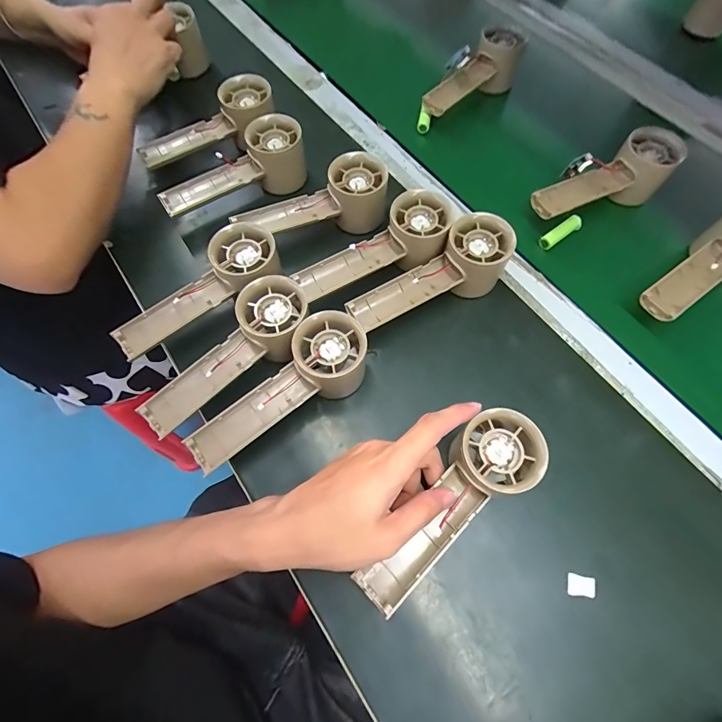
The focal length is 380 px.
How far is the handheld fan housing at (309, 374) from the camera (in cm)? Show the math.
Edge pixels: (207, 474), (359, 322)
Real span ≈ 17.3 cm
Apparent span = √((359 − 207)² + (474 − 322)²) = 215 px
Depth = focal length × real span / apparent span = 380 × 17.3 / 215 = 30.6 cm
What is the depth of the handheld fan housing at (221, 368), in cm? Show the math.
Edge pixels: (150, 428), (301, 289)
Real span ≈ 17.0 cm
Apparent span = √((301 − 150)² + (428 − 289)²) = 205 px
Depth = focal length × real span / apparent span = 380 × 17.0 / 205 = 31.5 cm
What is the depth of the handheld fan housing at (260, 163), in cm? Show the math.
Edge pixels: (157, 196), (306, 166)
Real span ≈ 15.9 cm
Apparent span = √((306 − 157)² + (196 − 166)²) = 152 px
Depth = focal length × real span / apparent span = 380 × 15.9 / 152 = 39.8 cm
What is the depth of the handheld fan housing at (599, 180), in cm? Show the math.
Edge pixels: (537, 215), (684, 141)
Real span ≈ 17.3 cm
Apparent span = √((684 − 537)² + (215 − 141)²) = 165 px
Depth = focal length × real span / apparent span = 380 × 17.3 / 165 = 39.8 cm
